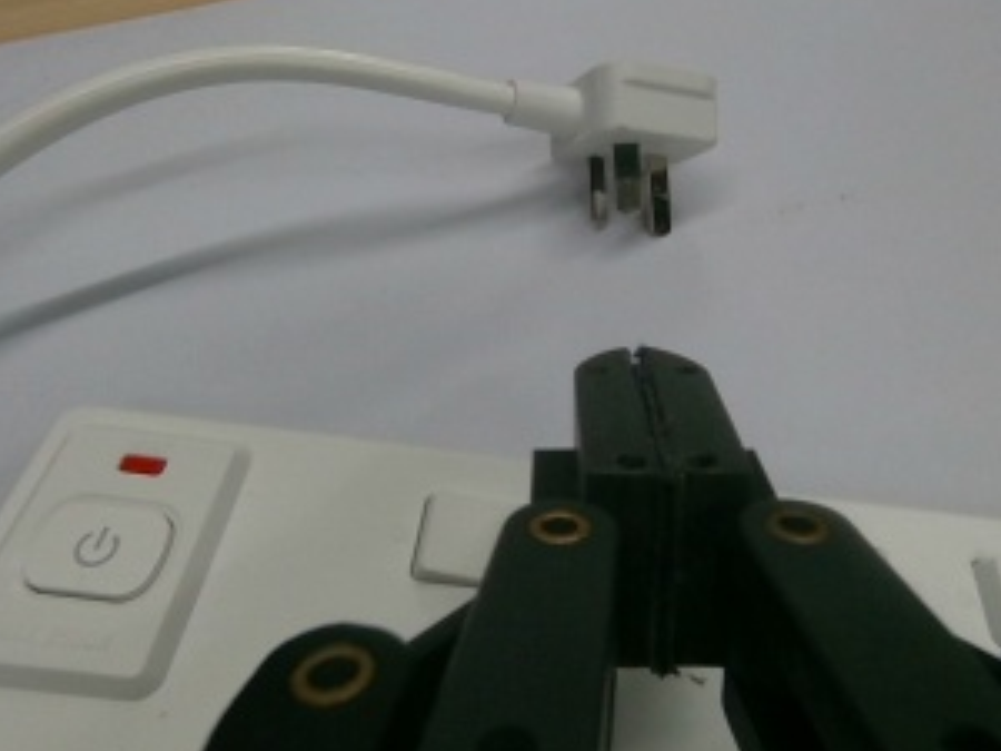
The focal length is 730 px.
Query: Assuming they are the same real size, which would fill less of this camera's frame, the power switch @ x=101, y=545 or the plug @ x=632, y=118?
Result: the plug
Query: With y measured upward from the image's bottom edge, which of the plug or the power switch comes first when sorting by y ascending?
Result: the power switch
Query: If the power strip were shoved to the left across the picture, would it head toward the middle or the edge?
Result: the edge
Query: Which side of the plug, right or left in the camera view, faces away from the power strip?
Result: right
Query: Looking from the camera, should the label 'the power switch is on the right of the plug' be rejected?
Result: yes
